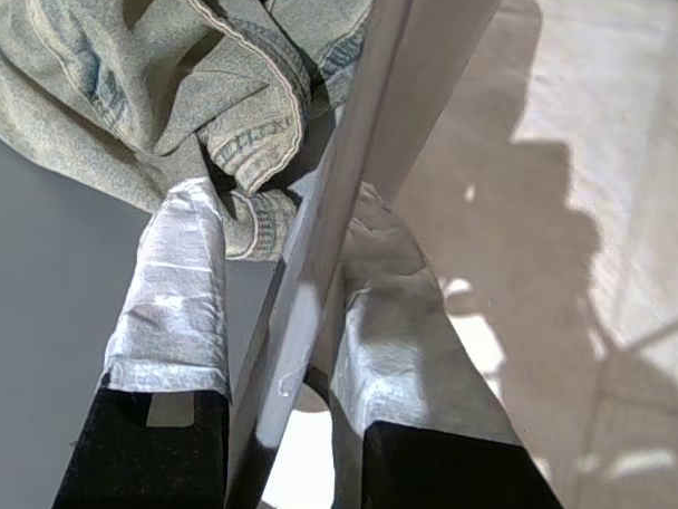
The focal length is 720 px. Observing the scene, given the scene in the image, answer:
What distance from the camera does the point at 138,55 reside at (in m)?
0.292

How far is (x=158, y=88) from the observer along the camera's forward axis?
0.308 m

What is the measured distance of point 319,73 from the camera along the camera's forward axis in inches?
12.51

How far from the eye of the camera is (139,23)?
11.33 inches

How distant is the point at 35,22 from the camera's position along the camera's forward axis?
1.012 ft

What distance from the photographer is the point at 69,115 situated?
328mm

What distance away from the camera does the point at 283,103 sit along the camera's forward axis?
311mm

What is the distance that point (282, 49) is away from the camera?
0.998 feet

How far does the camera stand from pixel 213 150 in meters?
0.327
